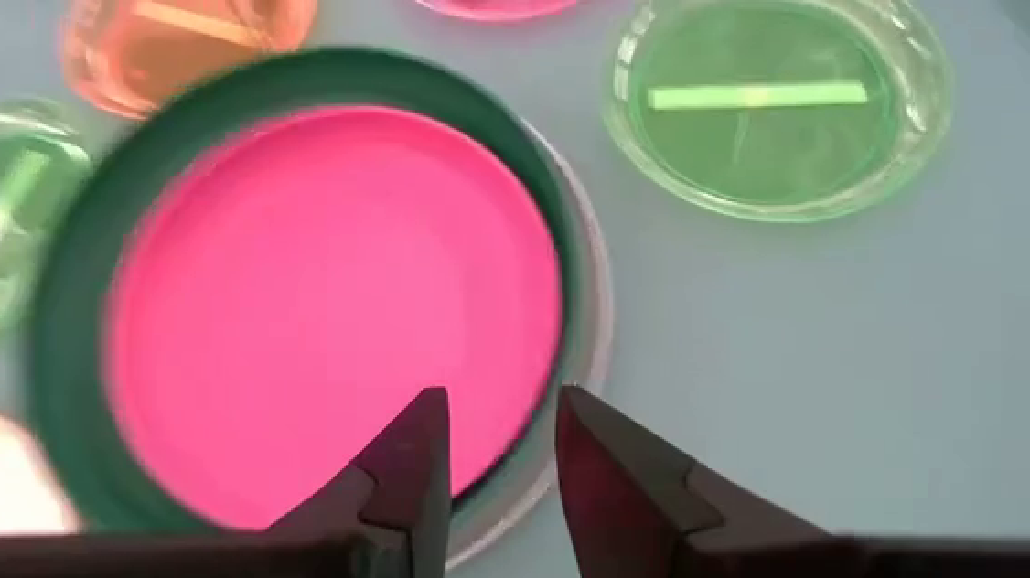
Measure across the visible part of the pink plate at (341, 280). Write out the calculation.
Actual size: about 20.7 cm
Opposite edges: (106, 350), (558, 271)
Size in the image = sqrt((558 - 106)^2 + (350 - 271)^2) = 459 px
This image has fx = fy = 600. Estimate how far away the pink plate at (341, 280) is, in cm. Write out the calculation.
Depth = focal length * actual size / size in the image = 600 * 20.7 / 459 = 27.1 cm
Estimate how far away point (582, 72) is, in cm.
31.9
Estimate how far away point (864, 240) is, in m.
0.266
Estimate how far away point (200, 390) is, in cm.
25.9
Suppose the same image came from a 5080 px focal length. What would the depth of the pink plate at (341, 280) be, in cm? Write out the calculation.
Depth = focal length * actual size / size in the image = 5080 * 20.7 / 459 = 229.1 cm
